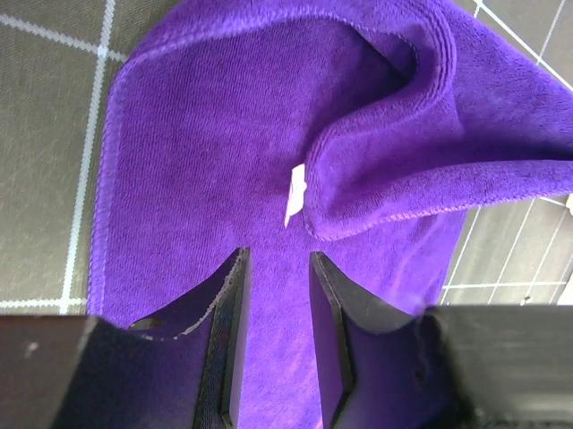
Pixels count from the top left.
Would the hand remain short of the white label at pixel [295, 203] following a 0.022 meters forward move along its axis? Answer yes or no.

yes

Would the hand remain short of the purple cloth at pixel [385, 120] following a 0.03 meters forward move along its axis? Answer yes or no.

yes

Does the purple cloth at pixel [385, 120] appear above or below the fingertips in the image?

above

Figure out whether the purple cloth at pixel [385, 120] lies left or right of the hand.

right

